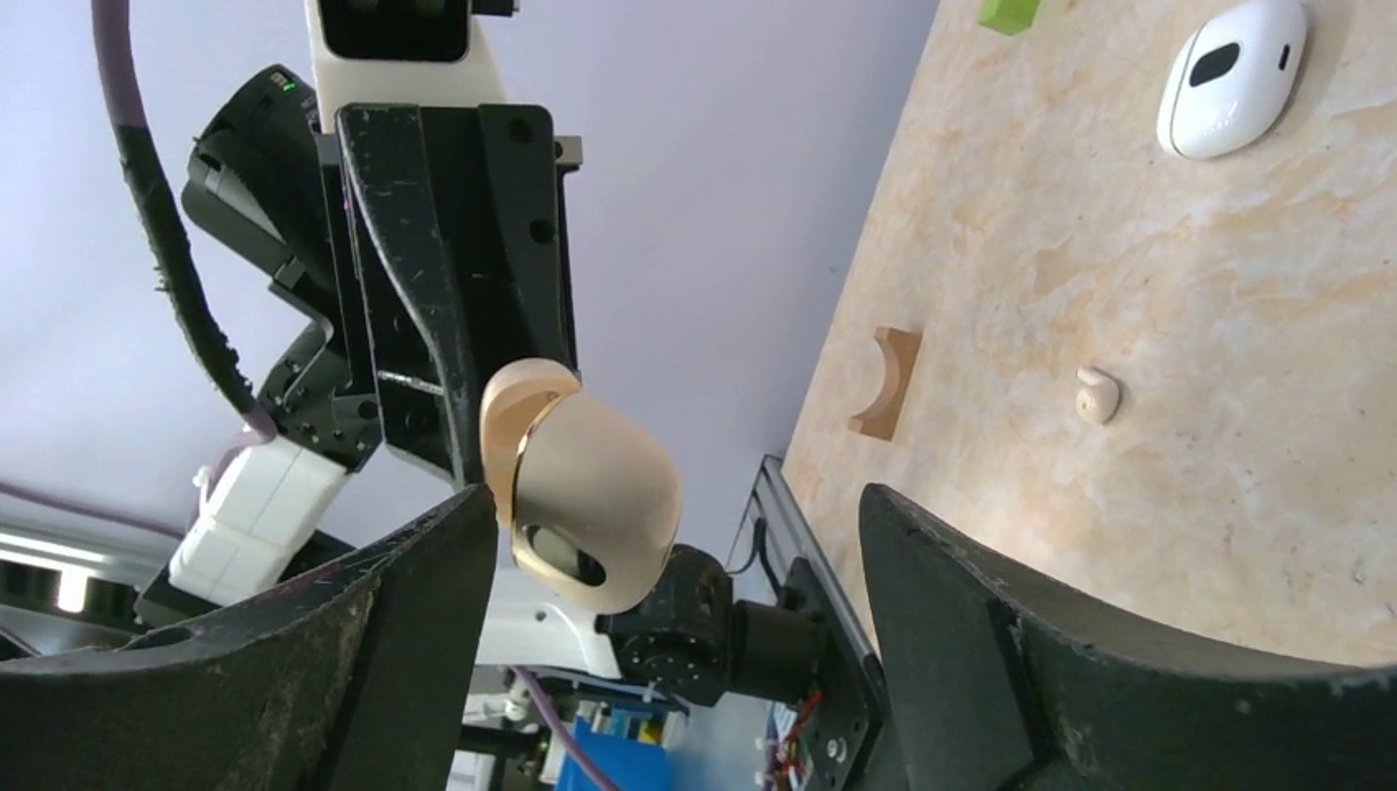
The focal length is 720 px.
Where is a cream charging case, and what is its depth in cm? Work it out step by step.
Location: (1234, 70)
Edges: (1174, 59), (1289, 94)
Apparent span = √((1289 − 1174)² + (94 − 59)²) = 120 px
Real span ≈ 4.3 cm
Distance = focal length × real span ÷ apparent span = 720 × 4.3 ÷ 120 = 25.8 cm
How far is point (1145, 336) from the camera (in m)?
0.284
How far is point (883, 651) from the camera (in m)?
0.129
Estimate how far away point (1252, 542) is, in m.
0.218
